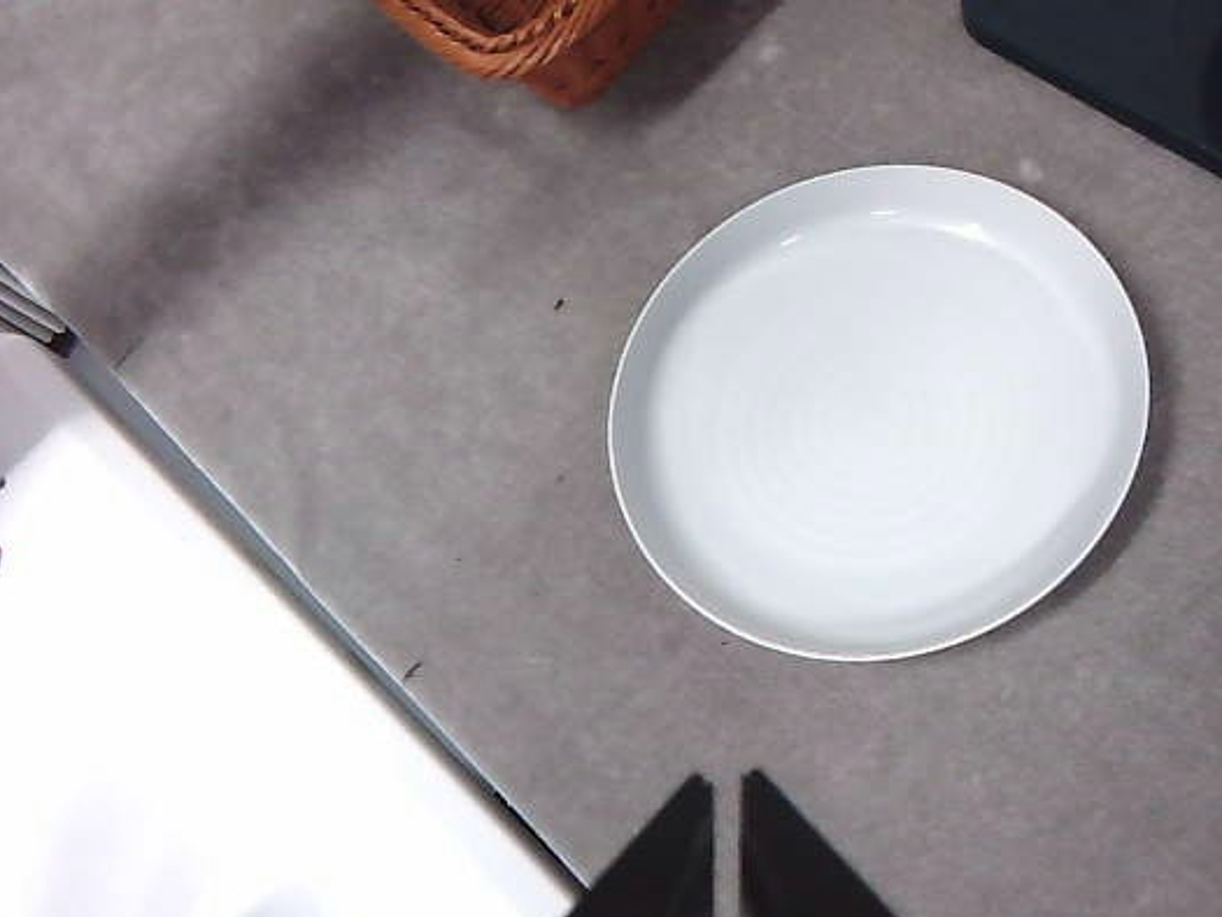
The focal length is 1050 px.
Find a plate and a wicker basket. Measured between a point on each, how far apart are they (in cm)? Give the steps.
Plate: at (881, 394), depth ~ 37.7 cm
Wicker basket: at (566, 47), depth ~ 39.3 cm
Difference across the image ~ 17.5 cm
Depth difference = 39.3 - 37.7 = 1.6 cm
Total distance = sqrt(difference across the image**2 + depth difference**2) = sqrt(17.5**2 + 1.6**2) = 17.6 cm
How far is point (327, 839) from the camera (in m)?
0.39
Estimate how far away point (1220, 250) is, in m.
0.36
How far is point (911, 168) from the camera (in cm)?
38.5
